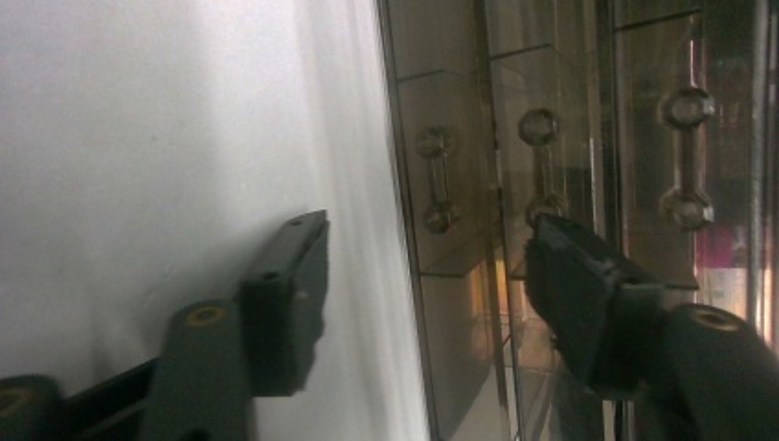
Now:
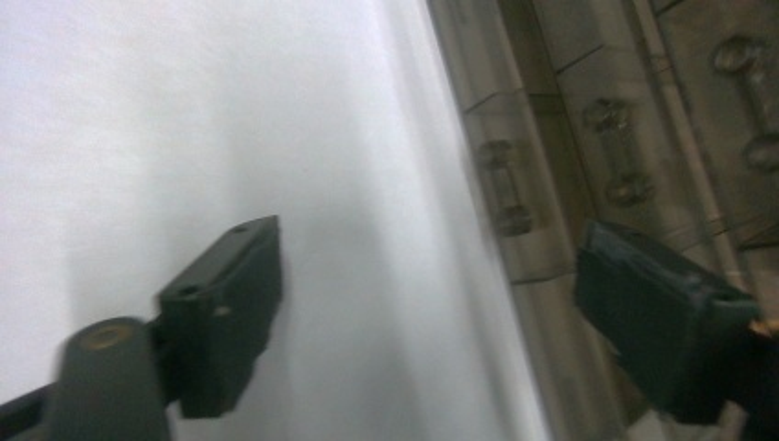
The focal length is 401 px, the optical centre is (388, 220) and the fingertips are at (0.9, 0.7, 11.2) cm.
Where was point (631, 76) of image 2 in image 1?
[569, 90]
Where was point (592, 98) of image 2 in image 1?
[532, 104]
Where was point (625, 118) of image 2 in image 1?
[559, 136]
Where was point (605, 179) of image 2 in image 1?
[527, 197]
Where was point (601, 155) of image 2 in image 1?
[530, 170]
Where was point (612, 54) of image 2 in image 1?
[556, 58]
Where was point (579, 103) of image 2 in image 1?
[509, 102]
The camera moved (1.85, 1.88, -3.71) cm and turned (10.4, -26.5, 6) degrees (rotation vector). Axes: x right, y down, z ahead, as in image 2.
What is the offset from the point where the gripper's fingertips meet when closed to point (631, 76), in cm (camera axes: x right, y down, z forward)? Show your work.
Same point in image 1: (569, 90)
Lens distortion: small
Without the rotation = (569, 90) rotated by (-10.4, 26.5, -6) degrees = (836, 96)
Disparity in x = 836 - 631 = 205 px
Pixels from centre = 836 - 388 = 448 px
Depth = (focal length × move right - pixels from centre × move ahead) / disparity = (401 × 1.85 - 448 × (-3.71)) / 205 = (741.85 - (-1662.08)) / 205 = 2403.93 / 205 = 11.7 cm
Right of the camera = (x - centre x) × depth / focal length = (631 - 388) × 11.7 / 401 = 7.1 cm
Down from the camera = (y - centre y) × depth / focal length = (76 - 220) × 11.7 / 401 = -4.2 cm
Offset = (right, down, depth) - fingertips = (7.1, -4.2, 11.7) - (0.9, 0.7, 11.2) = (6.2, -4.9, 0.5) cm
Between the fingers? no
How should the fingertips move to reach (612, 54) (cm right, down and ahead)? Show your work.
Same point in image 1: (556, 58)
Lens distortion: small
Without the rotation = (556, 58) rotated by (-10.4, 26.5, -6) degrees = (801, 63)
Disparity in x = 801 - 612 = 189 px
Pixels from centre = 801 - 388 = 413 px
Depth = (focal length × move right - pixels from centre × move ahead) / disparity = (401 × 1.85 - 413 × (-3.71)) / 189 = (741.85 - (-1532.23)) / 189 = 2274.08 / 189 = 12.0 cm
Right of the camera = (x - centre x) × depth / focal length = (612 - 388) × 12.0 / 401 = 6.7 cm
Down from the camera = (y - centre y) × depth / focal length = (54 - 220) × 12.0 / 401 = -5.0 cm
Offset = (right, down, depth) - fingertips = (6.7, -5.0, 12.0) - (0.9, 0.7, 11.2) = (5.8, -5.7, 0.8) cm
Between the fingers? no
